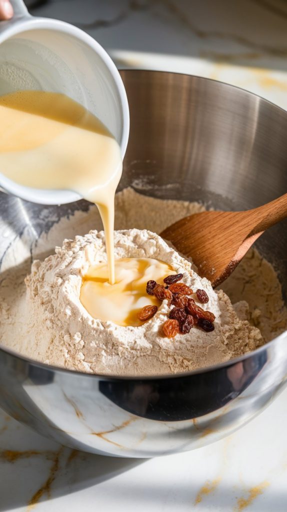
The pile of raisin length in mm?
Answer: 55 millimeters
Determine the physical width of the liquid pooled in flour near (x=123, y=289). In mm, please.
Answer: 70 millimeters
How far away from the viewer does the mound of flour near (x=112, y=340) sit in mm?
Answer: 580 millimeters
Tell me how long the mound of flour near (x=112, y=340) is, end to end. In mm, please.
Answer: 166 millimeters
